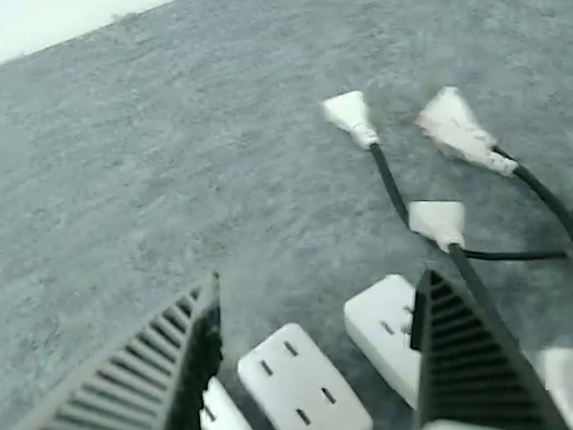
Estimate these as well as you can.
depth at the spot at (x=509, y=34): 349 millimetres
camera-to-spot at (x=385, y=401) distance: 223 millimetres
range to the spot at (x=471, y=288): 242 millimetres
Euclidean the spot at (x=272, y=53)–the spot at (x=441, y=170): 143 millimetres
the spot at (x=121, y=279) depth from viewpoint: 271 millimetres
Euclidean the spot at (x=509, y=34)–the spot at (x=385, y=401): 245 millimetres
